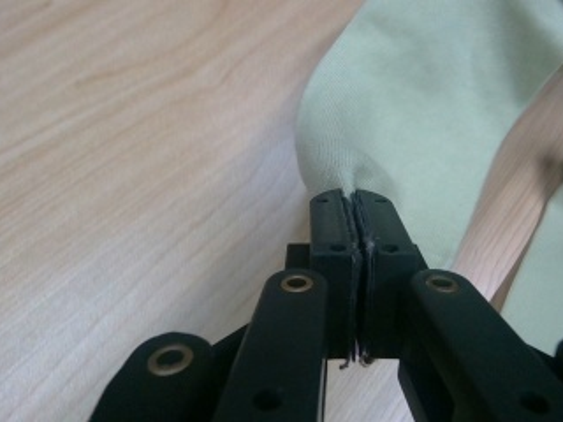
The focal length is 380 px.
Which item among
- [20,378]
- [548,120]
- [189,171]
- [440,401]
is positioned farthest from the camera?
[548,120]

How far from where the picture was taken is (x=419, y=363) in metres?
0.07

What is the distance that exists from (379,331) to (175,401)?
0.04m

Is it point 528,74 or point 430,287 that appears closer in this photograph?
point 430,287

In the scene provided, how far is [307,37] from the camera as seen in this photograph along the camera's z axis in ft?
0.71

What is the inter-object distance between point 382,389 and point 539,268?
0.300ft

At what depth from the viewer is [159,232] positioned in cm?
16.5

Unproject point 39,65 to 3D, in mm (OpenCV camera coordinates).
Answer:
(-121, -73, 199)

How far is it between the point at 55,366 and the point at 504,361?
14.9 centimetres

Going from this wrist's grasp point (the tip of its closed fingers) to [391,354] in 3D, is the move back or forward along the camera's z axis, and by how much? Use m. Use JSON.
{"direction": "back", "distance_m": 0.035}

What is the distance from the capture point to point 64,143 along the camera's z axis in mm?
181

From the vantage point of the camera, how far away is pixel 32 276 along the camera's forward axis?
6.12 inches

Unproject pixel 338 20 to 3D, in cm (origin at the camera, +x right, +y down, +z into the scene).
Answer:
(3.4, -11.4, 22.4)

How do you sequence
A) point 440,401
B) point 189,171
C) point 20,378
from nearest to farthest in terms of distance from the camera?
point 440,401
point 20,378
point 189,171

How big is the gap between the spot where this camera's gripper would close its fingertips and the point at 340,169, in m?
0.02

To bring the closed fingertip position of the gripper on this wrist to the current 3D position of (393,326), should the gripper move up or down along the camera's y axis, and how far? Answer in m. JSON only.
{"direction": "down", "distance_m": 0.017}

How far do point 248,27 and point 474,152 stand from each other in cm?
14.1

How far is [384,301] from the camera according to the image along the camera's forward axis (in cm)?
7.5

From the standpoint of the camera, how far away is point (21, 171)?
0.17 m

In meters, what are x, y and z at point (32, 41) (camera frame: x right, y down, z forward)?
(-0.129, -0.088, 0.206)

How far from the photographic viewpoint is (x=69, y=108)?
18.9 centimetres

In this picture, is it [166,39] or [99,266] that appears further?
[166,39]

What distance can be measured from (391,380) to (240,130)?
12.9 centimetres

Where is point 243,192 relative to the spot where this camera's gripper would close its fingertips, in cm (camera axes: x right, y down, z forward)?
(-3.6, -1.5, 6.3)

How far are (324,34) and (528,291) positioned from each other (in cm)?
17.2

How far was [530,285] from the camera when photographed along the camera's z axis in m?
0.16

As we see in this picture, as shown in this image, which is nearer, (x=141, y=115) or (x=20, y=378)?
(x=20, y=378)
